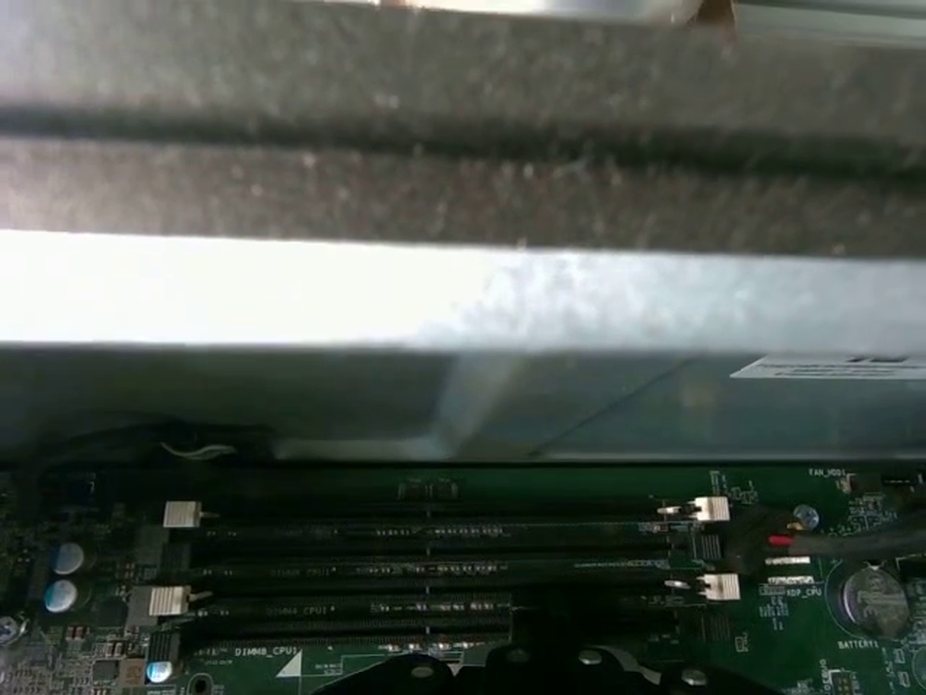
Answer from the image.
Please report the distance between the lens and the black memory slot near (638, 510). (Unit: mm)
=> ~172 millimeters
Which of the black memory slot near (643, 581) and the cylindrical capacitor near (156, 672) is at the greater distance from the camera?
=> The black memory slot
